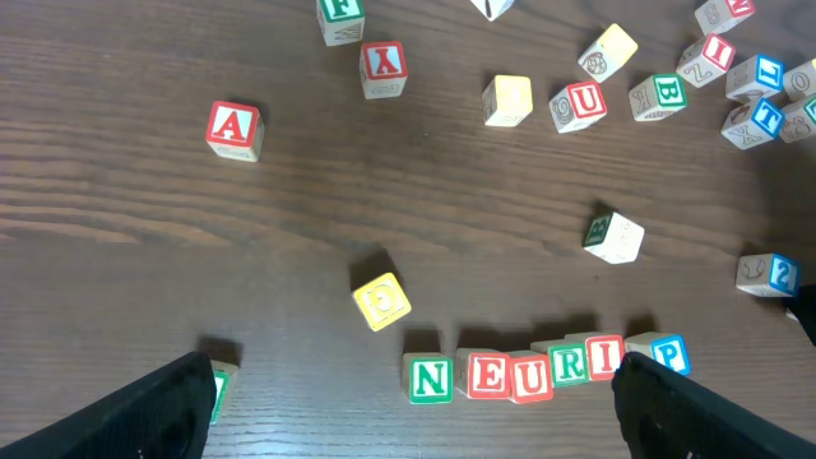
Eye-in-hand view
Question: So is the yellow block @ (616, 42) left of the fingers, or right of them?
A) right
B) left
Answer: A) right

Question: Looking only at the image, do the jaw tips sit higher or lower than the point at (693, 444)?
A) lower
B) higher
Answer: B) higher

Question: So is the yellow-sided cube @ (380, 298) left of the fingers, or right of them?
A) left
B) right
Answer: A) left

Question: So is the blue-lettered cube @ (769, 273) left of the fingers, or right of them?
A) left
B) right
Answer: B) right

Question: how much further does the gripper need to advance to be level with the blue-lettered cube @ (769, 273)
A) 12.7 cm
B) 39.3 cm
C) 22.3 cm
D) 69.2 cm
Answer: C) 22.3 cm

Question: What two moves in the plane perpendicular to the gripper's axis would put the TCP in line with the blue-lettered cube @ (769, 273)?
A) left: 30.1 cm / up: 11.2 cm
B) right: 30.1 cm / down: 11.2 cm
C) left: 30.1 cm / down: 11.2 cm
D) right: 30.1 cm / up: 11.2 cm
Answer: B) right: 30.1 cm / down: 11.2 cm

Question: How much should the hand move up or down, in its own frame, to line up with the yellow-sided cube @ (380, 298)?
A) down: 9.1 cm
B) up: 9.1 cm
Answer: A) down: 9.1 cm

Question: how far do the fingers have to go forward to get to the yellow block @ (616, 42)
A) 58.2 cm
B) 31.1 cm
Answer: B) 31.1 cm

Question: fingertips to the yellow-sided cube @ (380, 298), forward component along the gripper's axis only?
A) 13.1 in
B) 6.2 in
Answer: B) 6.2 in

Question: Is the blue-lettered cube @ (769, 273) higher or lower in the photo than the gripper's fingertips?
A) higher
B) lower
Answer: A) higher

